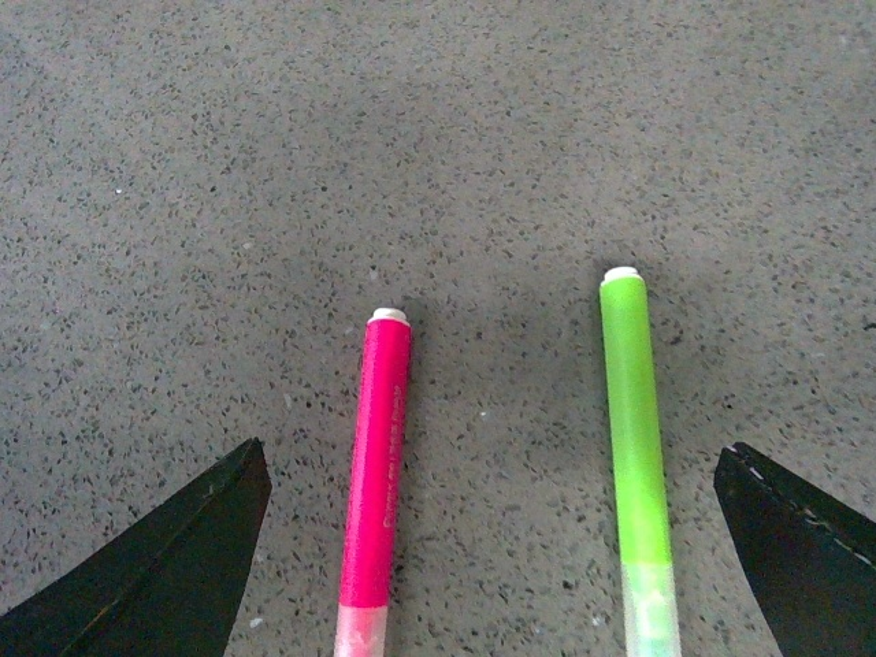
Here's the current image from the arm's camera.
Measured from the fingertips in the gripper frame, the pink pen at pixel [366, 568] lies 2.9cm to the left, 7.0cm down and 2.9cm forward.
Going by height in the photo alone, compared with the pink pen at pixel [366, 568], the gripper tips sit higher.
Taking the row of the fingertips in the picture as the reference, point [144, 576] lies below it.
